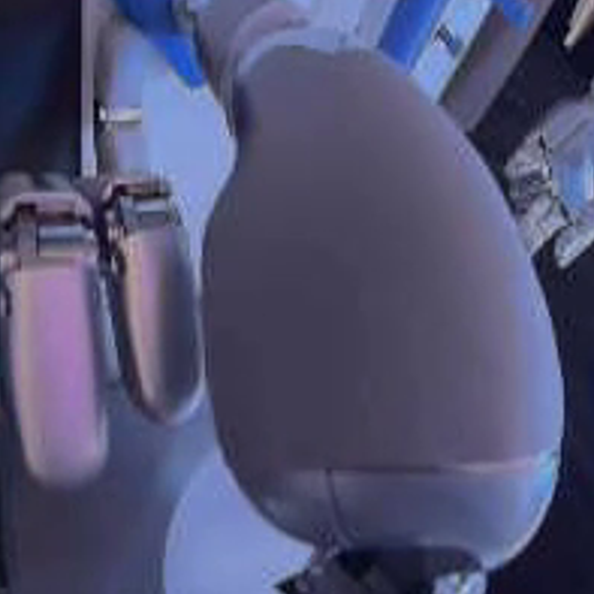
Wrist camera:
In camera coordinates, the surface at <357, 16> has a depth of 17.5 cm.
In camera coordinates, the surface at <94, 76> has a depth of 11.5 cm.
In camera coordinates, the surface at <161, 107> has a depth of 14.3 cm.
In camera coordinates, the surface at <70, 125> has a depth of 12.1 cm.
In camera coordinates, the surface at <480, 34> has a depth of 38.8 cm.
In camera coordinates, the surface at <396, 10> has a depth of 17.8 cm.
